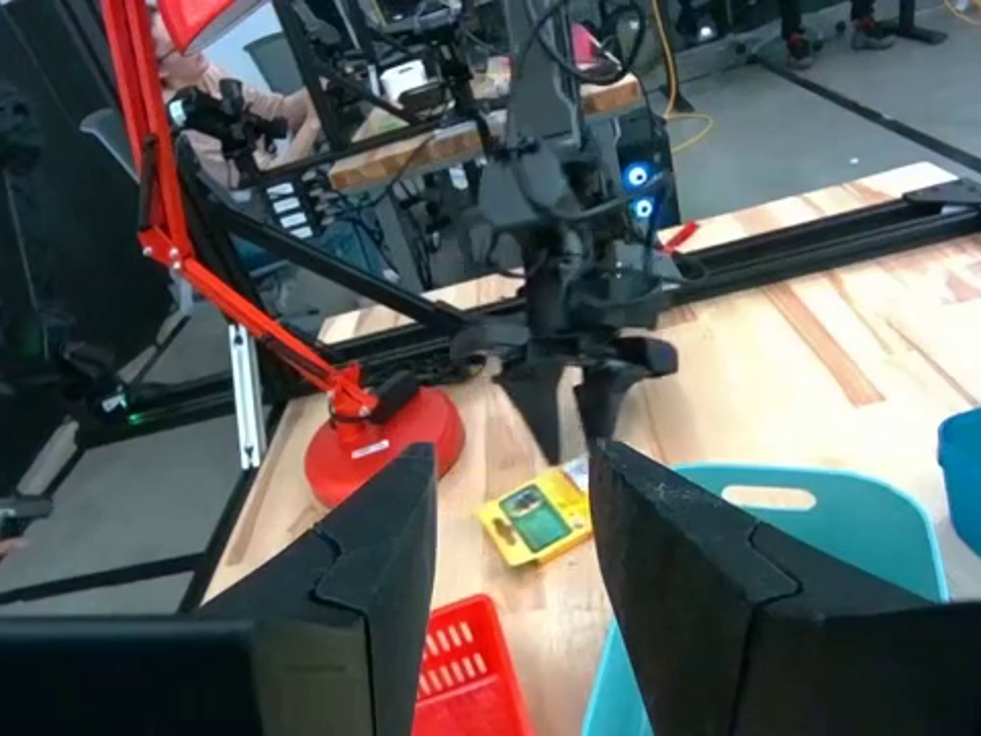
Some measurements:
Relative to the gripper's current aim, how far over and up or down is the teal plastic tray near [863, 522]?
Answer:
right: 19.6 centimetres, then down: 14.0 centimetres
Tell me how much farther the gripper must advance to line up with the teal plastic tray near [863, 522].
Answer:
around 19.7 centimetres
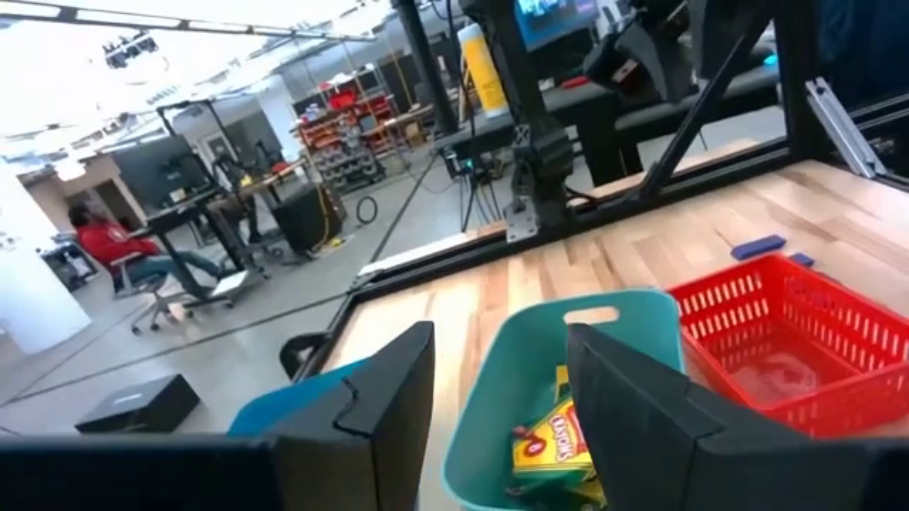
Relative to the gripper's current aim, how far over and up or down is the red tray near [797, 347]?
Answer:
right: 25.2 centimetres, then down: 12.9 centimetres
Tell me how much farther the gripper must advance to line up with the red tray.
Answer:
around 21.3 centimetres
